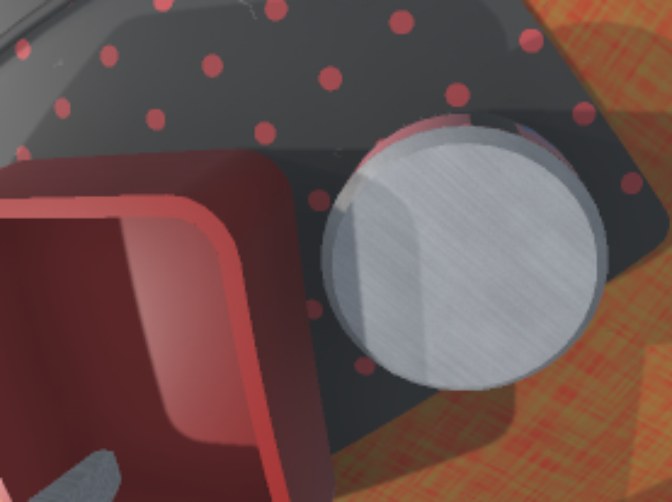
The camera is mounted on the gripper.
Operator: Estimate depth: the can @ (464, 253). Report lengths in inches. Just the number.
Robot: 6.9
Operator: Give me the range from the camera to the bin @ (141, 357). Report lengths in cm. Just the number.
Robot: 25.2
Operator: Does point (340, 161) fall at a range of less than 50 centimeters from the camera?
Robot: Yes
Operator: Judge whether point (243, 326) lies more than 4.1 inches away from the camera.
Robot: Yes
